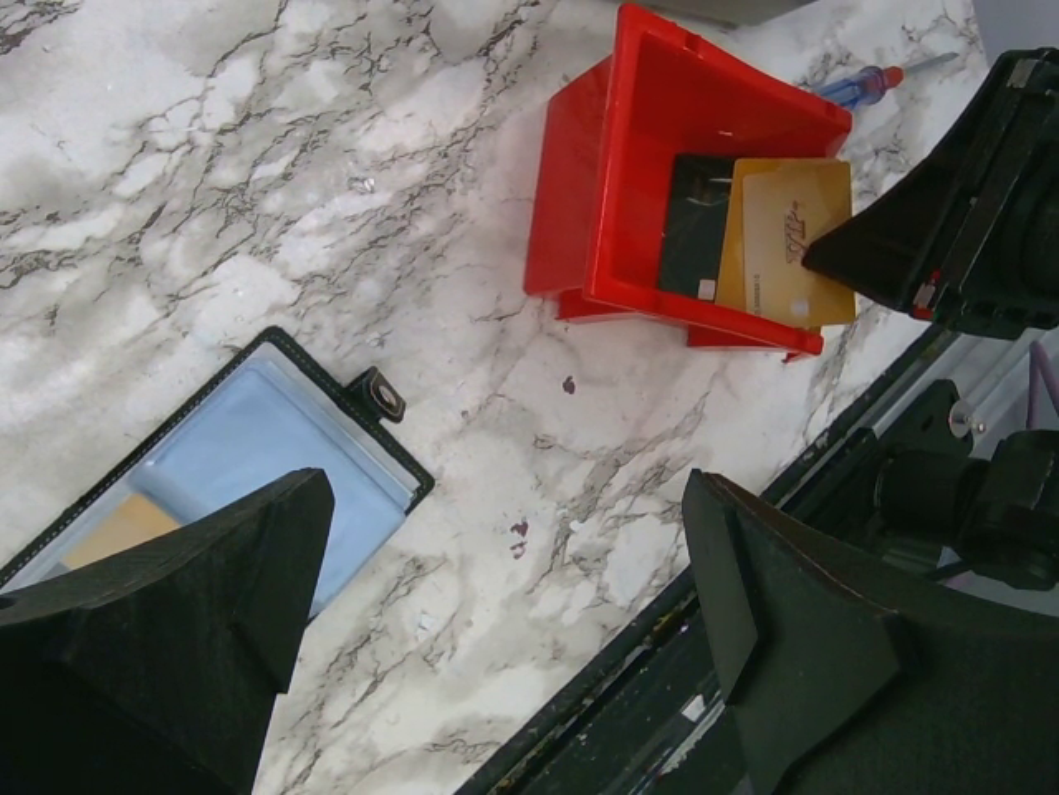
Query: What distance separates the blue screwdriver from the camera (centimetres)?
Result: Somewhere near 41.4 centimetres.
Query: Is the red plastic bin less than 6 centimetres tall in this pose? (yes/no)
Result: No
